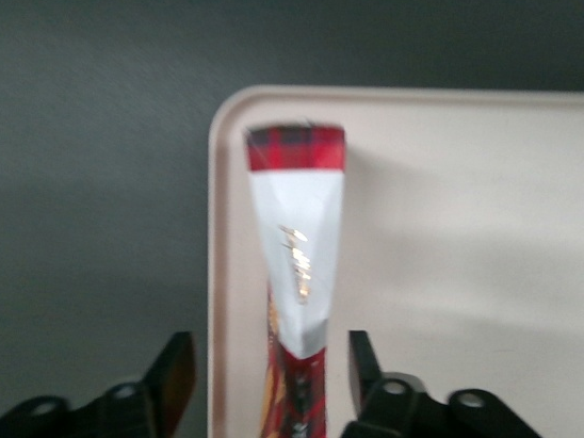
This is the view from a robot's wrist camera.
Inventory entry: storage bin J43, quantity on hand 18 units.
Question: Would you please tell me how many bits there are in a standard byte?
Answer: Eight bits

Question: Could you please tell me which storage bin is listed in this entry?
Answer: The storage bin listed is J43.

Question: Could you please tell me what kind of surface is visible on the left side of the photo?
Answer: It is a plain, dark grey surface.

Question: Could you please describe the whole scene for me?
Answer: A narrow package with red tartan ends, a white middle and gold lettering lies in a cream-white tray on a dark grey surface. Two black gripper jaws reach in from the bottom of the view, and the picture is somewhat blurry.

Question: Compare the depth of the spot at (98,302) and the red cookie box @ (297,229). Which is farther?
Answer: The spot at (98,302) is deeper.

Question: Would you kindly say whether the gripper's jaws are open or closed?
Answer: The gripper's jaws are open, with a gap between them.

Question: What is the true 3D distance from the red cookie box @ (297,229) to the cream-white tray @ (485,272)? No need to be exact.
Answer: About 170 millimetres.

Question: Next, the distance between the spot at (257,265) and the spot at (197,276). No need to be exact.
Answer: About 42 millimetres.

Question: What's the z-distance of the cream-white tray @ (485,272) from the camera? No need to be exact.
Answer: Roughly 266 millimetres.

